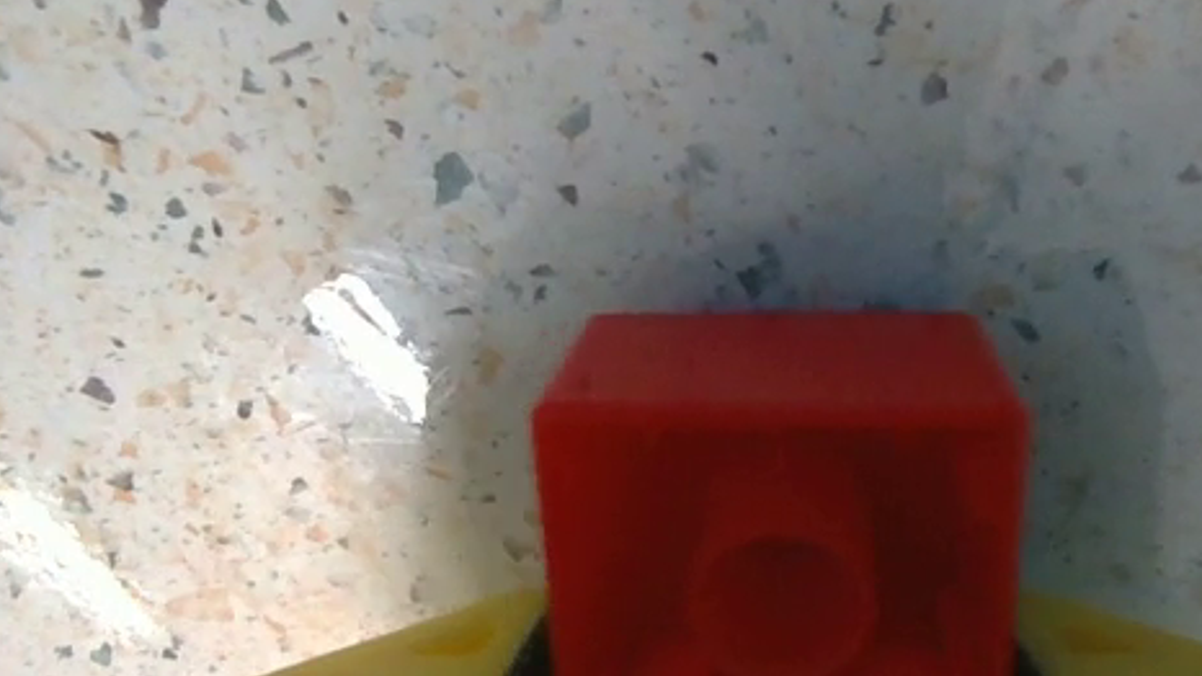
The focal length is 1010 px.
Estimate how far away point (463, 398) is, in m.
0.090
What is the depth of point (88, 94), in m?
0.084
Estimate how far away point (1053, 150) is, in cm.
8.2
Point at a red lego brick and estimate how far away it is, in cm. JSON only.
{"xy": [782, 496], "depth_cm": 6.6}
